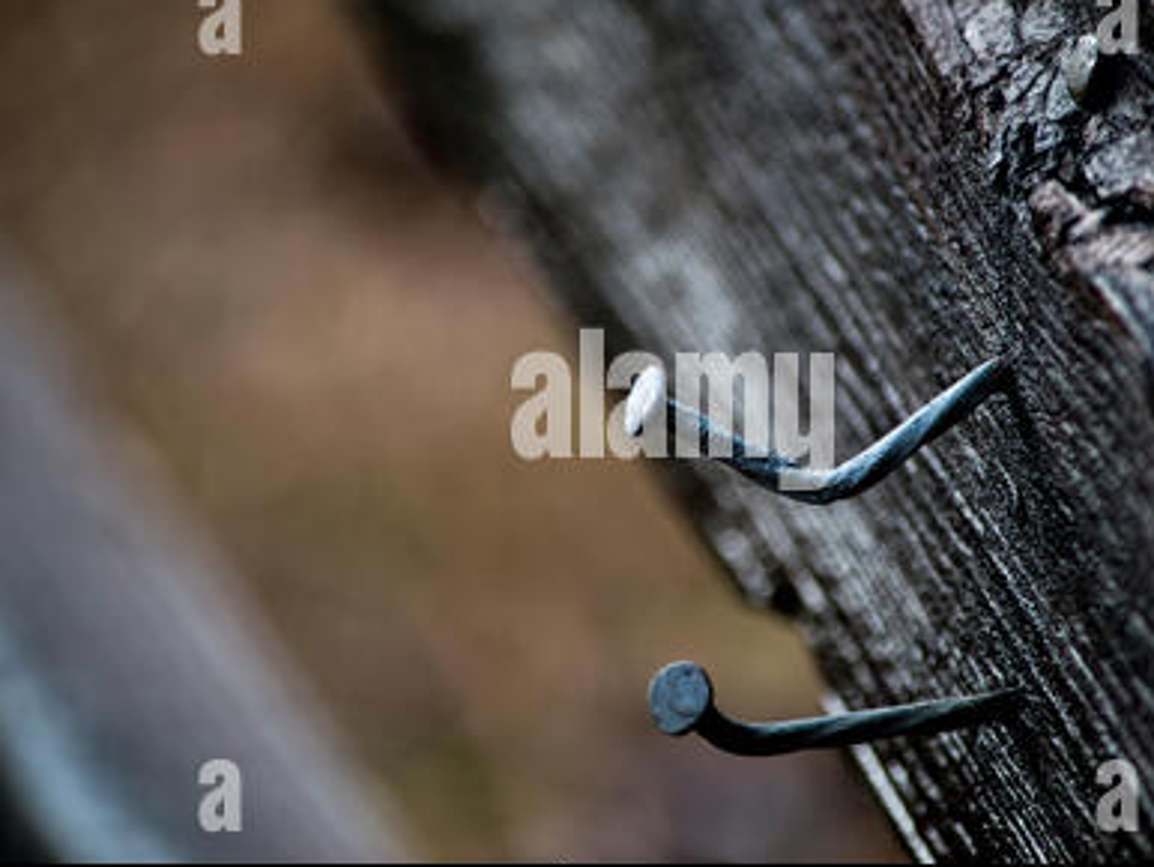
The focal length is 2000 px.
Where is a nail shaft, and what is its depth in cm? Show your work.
Position in the image: (856, 464)
Edges: (632, 429), (1000, 384)
Apparent span = sqrt((1000 - 632)^2 + (429 - 384)^2) = 371 px
Real span ≈ 4.8 cm
Depth = focal length * real span / apparent span = 2000 * 4.8 / 371 = 25.9 cm
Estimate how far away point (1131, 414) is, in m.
0.242
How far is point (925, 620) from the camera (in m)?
0.297
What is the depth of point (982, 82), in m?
0.281
